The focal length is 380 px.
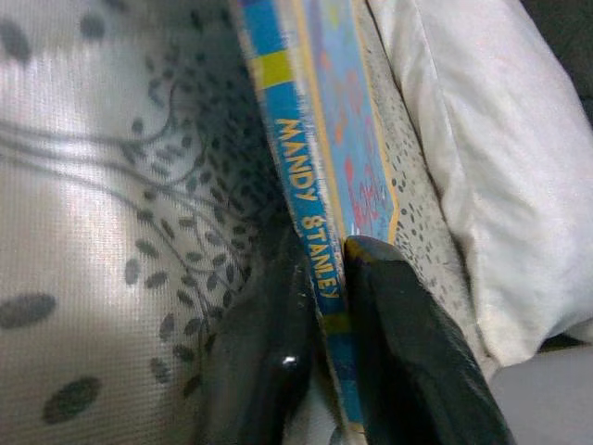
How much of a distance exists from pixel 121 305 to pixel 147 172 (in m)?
0.03

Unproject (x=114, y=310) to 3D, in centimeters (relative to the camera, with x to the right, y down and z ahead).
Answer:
(-3.3, 1.6, 6.6)

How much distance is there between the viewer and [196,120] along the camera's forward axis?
0.298 feet

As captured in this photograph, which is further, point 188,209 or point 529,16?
point 529,16

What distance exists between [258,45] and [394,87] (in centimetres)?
34.2

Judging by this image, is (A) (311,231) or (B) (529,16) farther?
(B) (529,16)

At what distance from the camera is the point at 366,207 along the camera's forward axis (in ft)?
0.43

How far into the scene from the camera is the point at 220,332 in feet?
0.22

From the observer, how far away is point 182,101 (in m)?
0.09

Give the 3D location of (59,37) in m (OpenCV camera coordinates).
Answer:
(-0.043, -0.033, 0.067)

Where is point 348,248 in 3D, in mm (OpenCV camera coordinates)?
(11, 6, 83)

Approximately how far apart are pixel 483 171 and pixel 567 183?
72 millimetres

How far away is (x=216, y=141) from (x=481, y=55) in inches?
14.95

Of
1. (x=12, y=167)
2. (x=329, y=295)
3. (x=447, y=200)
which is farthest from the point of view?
(x=447, y=200)

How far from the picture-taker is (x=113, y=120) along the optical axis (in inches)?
2.90

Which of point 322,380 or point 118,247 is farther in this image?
point 322,380

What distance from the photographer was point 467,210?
1.179 feet

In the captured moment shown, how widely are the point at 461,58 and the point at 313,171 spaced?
1.232 ft

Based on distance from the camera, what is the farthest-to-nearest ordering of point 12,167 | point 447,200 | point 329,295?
point 447,200 → point 329,295 → point 12,167

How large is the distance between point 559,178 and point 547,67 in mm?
122

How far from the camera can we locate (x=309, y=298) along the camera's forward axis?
0.07 m

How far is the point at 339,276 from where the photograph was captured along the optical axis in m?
0.08

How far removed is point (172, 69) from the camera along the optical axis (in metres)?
0.09
